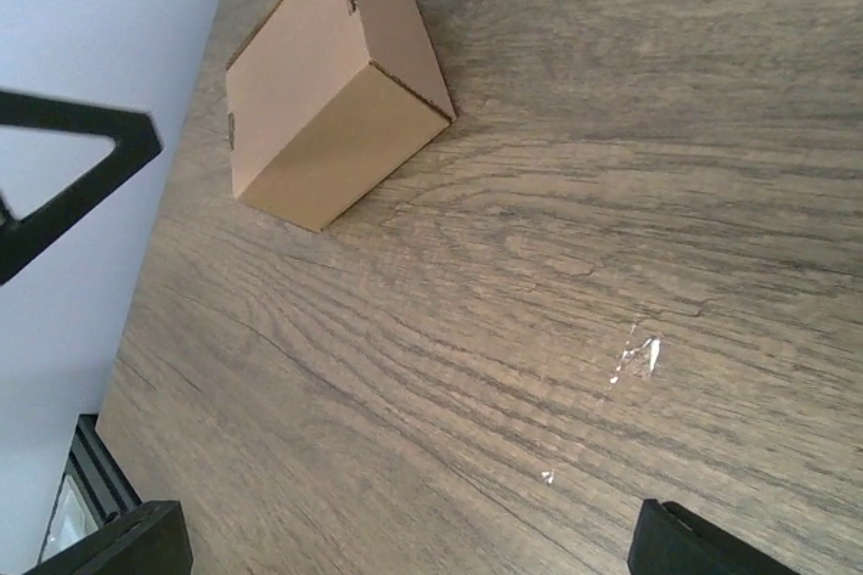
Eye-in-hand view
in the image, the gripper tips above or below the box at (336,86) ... Below.
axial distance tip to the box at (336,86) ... 21 centimeters.
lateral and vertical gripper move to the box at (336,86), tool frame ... Left by 3 centimeters, up by 7 centimeters.
